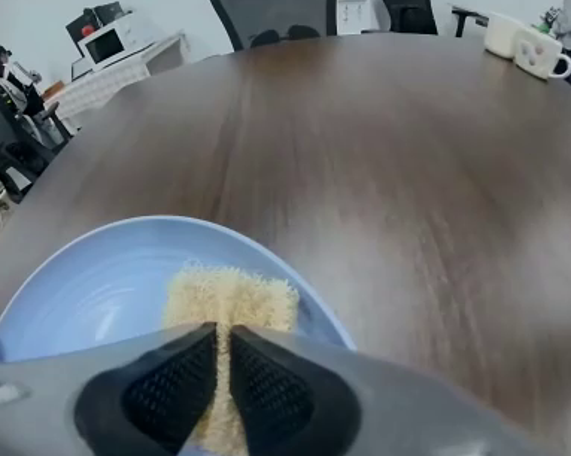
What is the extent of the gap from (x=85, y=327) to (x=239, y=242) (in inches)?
5.16

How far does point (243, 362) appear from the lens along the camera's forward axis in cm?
9.7

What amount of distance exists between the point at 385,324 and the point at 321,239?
2.68 inches

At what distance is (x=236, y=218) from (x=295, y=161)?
3.21 inches

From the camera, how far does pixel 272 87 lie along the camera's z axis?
12.49 inches

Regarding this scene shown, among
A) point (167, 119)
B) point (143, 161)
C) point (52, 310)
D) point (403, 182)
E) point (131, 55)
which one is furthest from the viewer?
point (131, 55)

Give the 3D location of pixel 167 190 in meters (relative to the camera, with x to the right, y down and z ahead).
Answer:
(-0.115, -0.038, 0.202)

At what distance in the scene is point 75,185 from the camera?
0.732ft

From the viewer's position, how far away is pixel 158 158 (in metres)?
0.23

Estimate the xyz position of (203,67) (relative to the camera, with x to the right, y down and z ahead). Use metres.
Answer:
(-0.171, -0.378, 0.434)

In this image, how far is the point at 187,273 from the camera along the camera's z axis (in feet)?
0.40

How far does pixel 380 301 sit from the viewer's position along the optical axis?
14.0 centimetres

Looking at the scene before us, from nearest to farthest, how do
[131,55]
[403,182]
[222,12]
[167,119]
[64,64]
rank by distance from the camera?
[403,182] < [167,119] < [222,12] < [131,55] < [64,64]

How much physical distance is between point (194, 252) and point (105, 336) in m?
0.09

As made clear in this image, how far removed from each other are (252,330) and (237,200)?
114 mm

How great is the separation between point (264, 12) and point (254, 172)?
1.03 m

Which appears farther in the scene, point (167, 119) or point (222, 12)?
point (222, 12)

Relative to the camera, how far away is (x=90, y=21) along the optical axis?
90.6 centimetres

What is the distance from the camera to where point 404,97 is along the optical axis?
0.904 feet

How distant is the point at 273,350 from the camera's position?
0.278 ft

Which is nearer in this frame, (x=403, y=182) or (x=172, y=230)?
(x=172, y=230)

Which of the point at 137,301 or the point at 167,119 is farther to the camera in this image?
the point at 167,119

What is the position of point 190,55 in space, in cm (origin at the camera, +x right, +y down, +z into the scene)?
(-89.9, -183.7, 186.8)
